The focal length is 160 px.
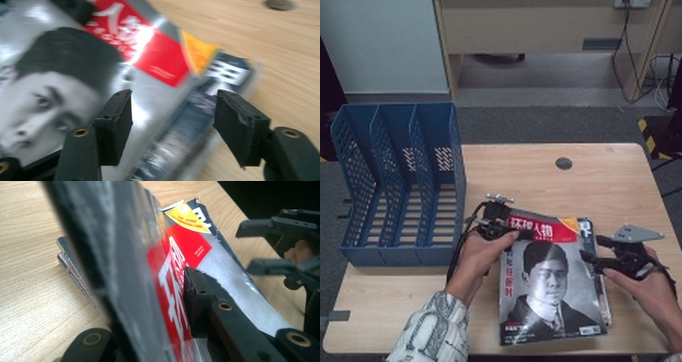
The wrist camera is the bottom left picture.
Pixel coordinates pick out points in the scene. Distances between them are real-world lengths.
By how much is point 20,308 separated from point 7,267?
34 mm

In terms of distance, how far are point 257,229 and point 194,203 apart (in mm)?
85

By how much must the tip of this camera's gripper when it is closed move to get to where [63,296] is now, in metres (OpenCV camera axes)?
(-0.090, 0.013, 0.022)

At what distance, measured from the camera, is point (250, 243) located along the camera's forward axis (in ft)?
1.121

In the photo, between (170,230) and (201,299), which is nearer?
(201,299)

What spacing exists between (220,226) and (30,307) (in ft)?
1.005

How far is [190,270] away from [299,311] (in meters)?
0.360

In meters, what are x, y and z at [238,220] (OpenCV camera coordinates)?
(0.174, -0.113, 0.362)

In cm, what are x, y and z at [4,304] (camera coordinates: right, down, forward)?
(-11.1, 2.3, 11.6)

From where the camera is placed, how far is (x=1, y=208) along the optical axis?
14.1cm

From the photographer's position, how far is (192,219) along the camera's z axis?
0.666 ft

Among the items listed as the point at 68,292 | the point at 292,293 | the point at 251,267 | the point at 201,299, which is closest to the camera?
the point at 201,299

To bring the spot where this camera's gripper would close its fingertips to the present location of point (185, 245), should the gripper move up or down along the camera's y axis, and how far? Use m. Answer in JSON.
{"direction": "up", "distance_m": 0.036}

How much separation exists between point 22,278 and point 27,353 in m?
0.056

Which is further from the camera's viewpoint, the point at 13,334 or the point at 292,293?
the point at 292,293

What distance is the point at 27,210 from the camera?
15.0cm

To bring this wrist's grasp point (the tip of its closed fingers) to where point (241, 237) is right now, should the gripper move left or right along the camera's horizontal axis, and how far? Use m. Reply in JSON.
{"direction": "right", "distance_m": 0.098}

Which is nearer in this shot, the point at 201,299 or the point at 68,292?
the point at 201,299

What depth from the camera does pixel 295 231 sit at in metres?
0.198

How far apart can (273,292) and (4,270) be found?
38.2 centimetres

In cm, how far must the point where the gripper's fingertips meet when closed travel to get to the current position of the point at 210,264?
9.3

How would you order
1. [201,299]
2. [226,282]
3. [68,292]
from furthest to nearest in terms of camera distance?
[226,282] > [68,292] > [201,299]

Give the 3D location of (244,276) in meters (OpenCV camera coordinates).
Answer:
(0.111, 0.007, 0.217)

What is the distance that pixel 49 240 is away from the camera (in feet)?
0.488

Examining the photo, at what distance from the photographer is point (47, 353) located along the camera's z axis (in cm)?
11.6

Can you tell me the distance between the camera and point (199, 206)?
223mm

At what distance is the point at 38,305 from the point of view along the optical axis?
12.5 cm
